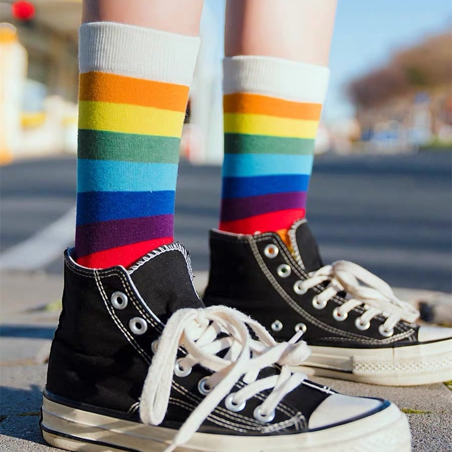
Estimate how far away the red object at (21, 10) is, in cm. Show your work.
Endpoints: (11, 10), (35, 10)
True span ~ 25.6 cm
Apparent span = 35 - 11 = 24 px
Focal length ~ 660 px
Depth = focal length * true span / apparent span = 660 * 25.6 / 24 = 704.0 cm
